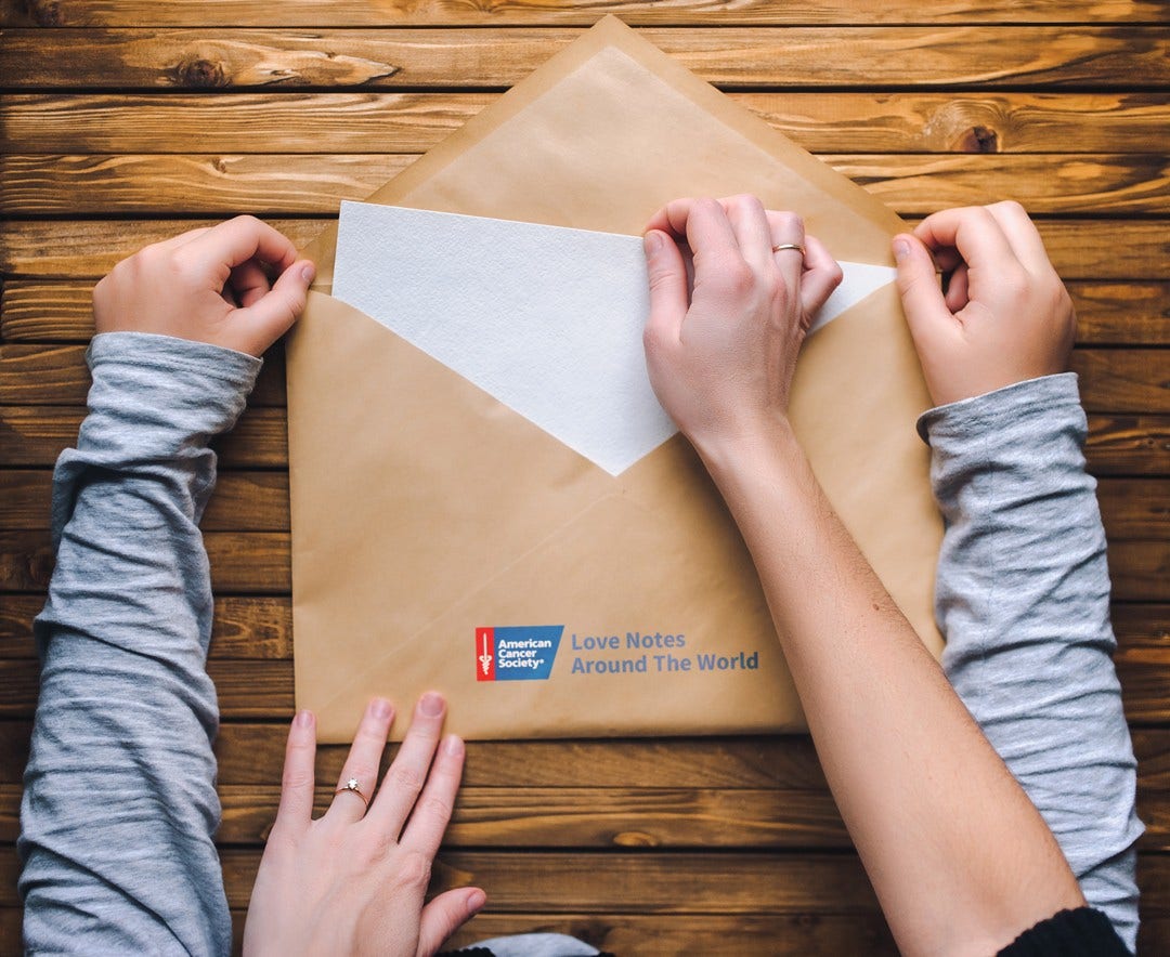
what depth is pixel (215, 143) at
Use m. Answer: 0.591 m.
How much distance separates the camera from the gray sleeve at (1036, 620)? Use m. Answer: 0.541 m, roughly.
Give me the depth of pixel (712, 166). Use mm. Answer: Looks like 579 mm.
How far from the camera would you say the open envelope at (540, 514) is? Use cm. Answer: Roughly 56.8 cm.
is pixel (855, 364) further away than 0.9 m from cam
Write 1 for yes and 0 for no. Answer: 0
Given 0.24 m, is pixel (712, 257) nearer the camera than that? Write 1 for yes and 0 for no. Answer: 0
